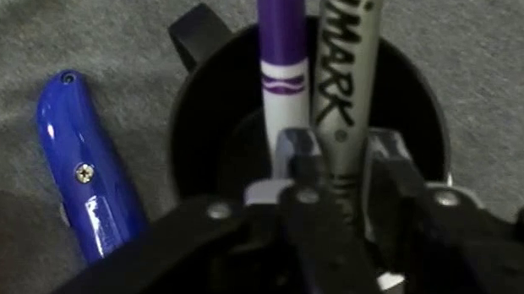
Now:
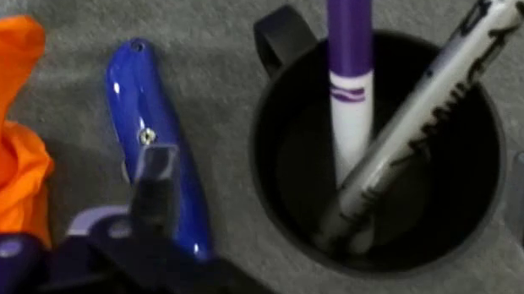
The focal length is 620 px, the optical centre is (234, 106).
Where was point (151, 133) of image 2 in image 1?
[88, 169]
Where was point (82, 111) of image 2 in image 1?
[14, 153]
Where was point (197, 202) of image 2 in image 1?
hidden
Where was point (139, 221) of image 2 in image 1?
on the gripper
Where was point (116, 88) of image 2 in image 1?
[48, 125]
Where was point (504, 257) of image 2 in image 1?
hidden
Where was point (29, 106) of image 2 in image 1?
out of view
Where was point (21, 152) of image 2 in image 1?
out of view
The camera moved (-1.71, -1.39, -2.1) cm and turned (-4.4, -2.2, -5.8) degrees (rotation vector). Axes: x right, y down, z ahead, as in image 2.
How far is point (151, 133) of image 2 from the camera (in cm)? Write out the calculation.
Match in image 1: (88, 169)
Lens distortion: small
With the camera's turn undone = (88, 169) rotated by (4.4, 2.2, 5.8) degrees = (110, 107)
Shift in x = 110 − 151 = -41 px
Pixels from centre = 110 − 234 = -124 px
Depth = (focal length × move right − pixels from centre × move ahead) ÷ shift = (620 × (-1.71) − (-124) × (-2.1)) ÷ (-41) = (-1060.2 − 260.4) ÷ (-41) = -1320.6 ÷ (-41) = 32.2 cm
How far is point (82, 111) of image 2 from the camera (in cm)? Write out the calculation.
Match in image 1: (14, 153)
Lens distortion: small
With the camera's turn undone = (14, 153) rotated by (4.4, 2.2, 5.8) degrees = (40, 84)
Shift in x = 40 − 82 = -42 px
Pixels from centre = 40 − 234 = -194 px
Depth = (focal length × move right − pixels from centre × move ahead) ÷ shift = (620 × (-1.71) − (-194) × (-2.1)) ÷ (-42) = (-1060.2 − 407.4) ÷ (-42) = -1467.6 ÷ (-42) = 34.9 cm
